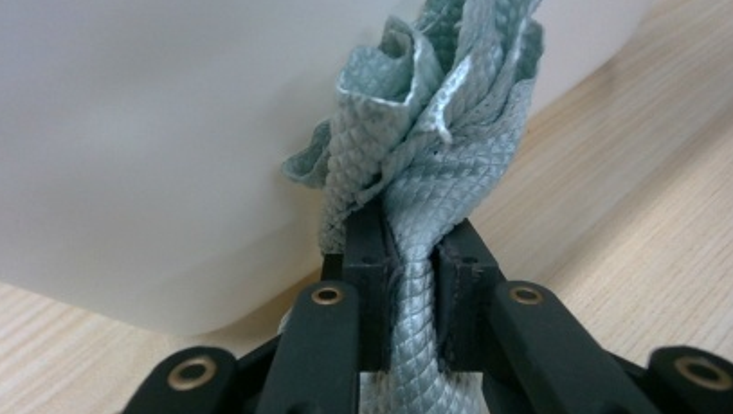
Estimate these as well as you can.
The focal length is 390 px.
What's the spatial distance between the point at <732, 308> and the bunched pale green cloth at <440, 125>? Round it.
About 12 cm
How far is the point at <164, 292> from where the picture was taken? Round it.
About 12 cm
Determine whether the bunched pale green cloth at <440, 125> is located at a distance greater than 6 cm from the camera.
Yep
